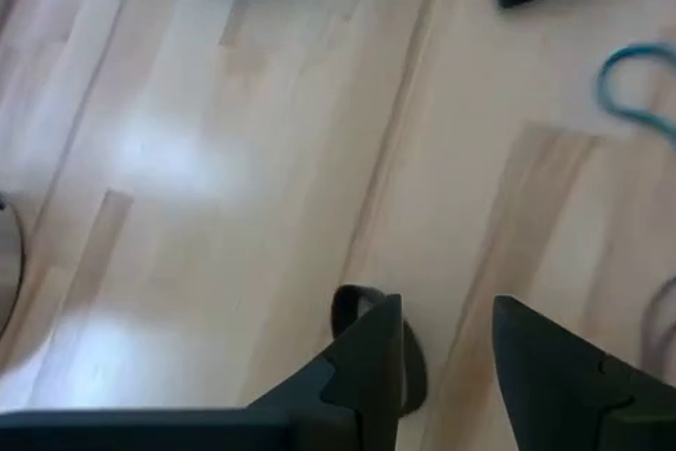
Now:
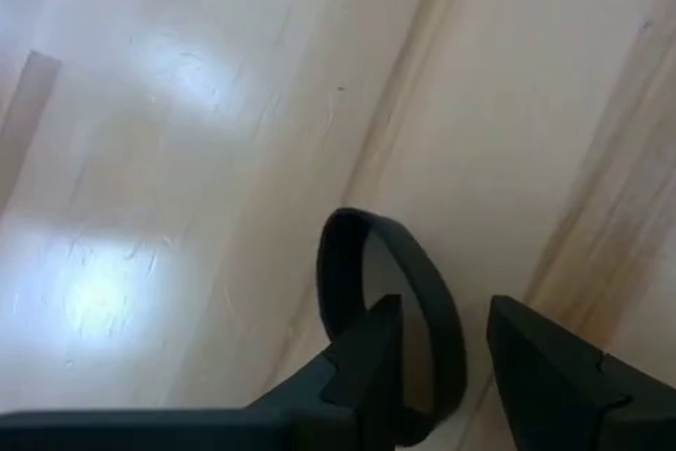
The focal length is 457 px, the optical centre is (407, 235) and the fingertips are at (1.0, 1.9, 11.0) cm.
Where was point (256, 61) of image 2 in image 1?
[277, 190]
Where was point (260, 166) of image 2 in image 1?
[284, 262]
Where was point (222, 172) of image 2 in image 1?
[258, 268]
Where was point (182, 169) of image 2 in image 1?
[228, 268]
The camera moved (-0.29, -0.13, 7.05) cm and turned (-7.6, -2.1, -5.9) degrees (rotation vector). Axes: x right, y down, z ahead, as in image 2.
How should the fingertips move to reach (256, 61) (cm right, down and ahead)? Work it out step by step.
Match in image 1: (277, 190)
Lens distortion: small
With the camera's turn undone = (277, 190) rotated by (7.6, 2.1, 5.9) degrees = (301, 116)
Shift in y = 116 - 61 = 55 px
Pixels from centre = 116 - 235 = -119 px
Depth = (focal length * move down - pixels from centre * move ahead) / shift = (457 * (-0.13) - (-119) * 7.05) / 55 = (-59.41 - (-838.95)) / 55 = 779.54 / 55 = 14.2 cm
Right of the camera = (x - centre x) * depth / focal length = (256 - 407) * 14.2 / 457 = -4.7 cm
Down from the camera = (y - centre y) * depth / focal length = (61 - 235) * 14.2 / 457 = -5.4 cm
Offset = (right, down, depth) - fingertips = (-4.7, -5.4, 14.2) - (1.0, 1.9, 11.0) = (-5.7, -7.3, 3.2) cm
Is that point where the fingertips would close? no
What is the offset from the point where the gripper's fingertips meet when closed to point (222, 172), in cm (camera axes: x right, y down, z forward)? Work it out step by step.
Match in image 1: (258, 268)
Lens distortion: small
With the camera's turn undone = (258, 268) rotated by (7.6, 2.1, 5.9) degrees = (277, 193)
Shift in x = 277 - 222 = 55 px
Pixels from centre = 277 - 407 = -130 px
Depth = (focal length * move right - pixels from centre * move ahead) / shift = (457 * (-0.29) - (-130) * 7.05) / 55 = (-132.53 - (-916.5)) / 55 = 783.97 / 55 = 14.3 cm
Right of the camera = (x - centre x) * depth / focal length = (222 - 407) * 14.3 / 457 = -5.8 cm
Down from the camera = (y - centre y) * depth / focal length = (172 - 235) * 14.3 / 457 = -2.0 cm
Offset = (right, down, depth) - fingertips = (-5.8, -2.0, 14.3) - (1.0, 1.9, 11.0) = (-6.8, -3.9, 3.3) cm
Is that point where the fingertips would close? no
